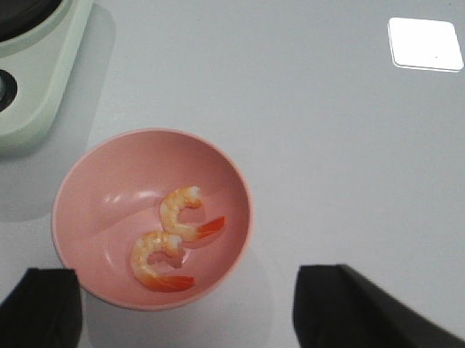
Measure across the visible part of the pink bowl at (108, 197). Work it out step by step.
True size: about 13.2 cm
Edge pixels: (65, 176), (237, 261)
Size in pixels = sqrt((237 - 65)^2 + (261 - 176)^2) = 192 px
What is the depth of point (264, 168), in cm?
37.8
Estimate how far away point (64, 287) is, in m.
0.096
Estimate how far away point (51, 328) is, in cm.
8.3
